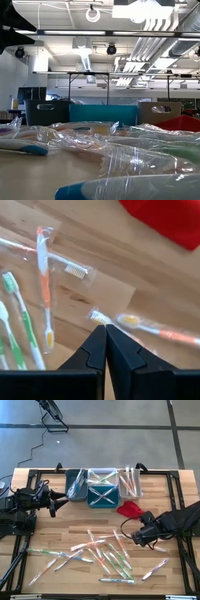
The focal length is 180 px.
The z-distance from the camera to pixel [3, 275] is 0.277 m.
The z-distance from the camera to the orange-handled toothbrush near [170, 335] is 0.266 m.
In the real scene, pixel [178, 356] and the orange-handled toothbrush near [170, 335] are separated by 0.036 m, point to point.
In camera coordinates, pixel [180, 353] has a depth of 0.271 m.
The range from the camera to pixel [174, 262] is 0.260 m.
The camera is separated from pixel [90, 219] by 0.262 m.
From where the picture was taken, pixel [178, 356] is about 0.272 m away.
